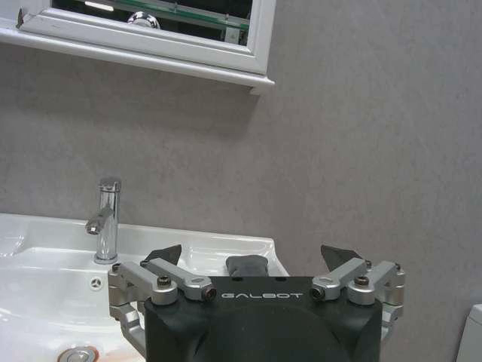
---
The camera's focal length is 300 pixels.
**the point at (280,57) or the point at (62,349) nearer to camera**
The point at (62,349)

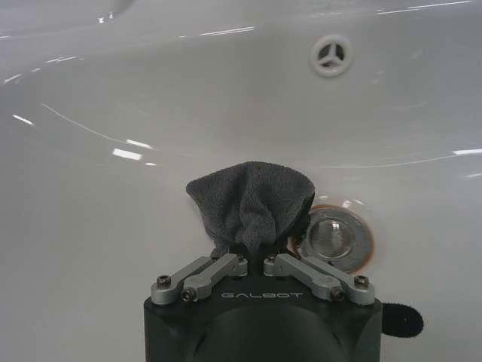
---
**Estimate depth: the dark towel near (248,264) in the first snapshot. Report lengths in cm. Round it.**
65 cm

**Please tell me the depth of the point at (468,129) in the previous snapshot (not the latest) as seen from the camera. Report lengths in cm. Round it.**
85 cm

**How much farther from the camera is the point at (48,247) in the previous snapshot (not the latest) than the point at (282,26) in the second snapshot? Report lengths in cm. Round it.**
48 cm

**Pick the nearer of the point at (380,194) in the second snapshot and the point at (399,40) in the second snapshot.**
The point at (399,40) in the second snapshot

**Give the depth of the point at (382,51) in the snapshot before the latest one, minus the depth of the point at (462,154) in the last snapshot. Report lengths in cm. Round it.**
56 cm

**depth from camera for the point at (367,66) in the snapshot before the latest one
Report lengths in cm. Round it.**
78 cm

